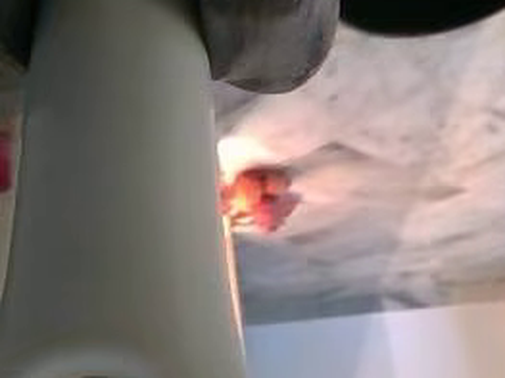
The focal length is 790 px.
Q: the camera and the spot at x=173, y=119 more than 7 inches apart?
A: no
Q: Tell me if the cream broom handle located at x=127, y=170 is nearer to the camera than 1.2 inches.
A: no
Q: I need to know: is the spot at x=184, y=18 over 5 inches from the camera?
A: no
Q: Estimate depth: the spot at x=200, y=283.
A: roughly 2.8 inches
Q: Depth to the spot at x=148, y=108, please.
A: roughly 3.1 inches
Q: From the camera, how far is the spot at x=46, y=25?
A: roughly 3.1 inches
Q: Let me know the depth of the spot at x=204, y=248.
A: roughly 2.9 inches
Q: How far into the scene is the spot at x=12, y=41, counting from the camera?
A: roughly 3.1 inches
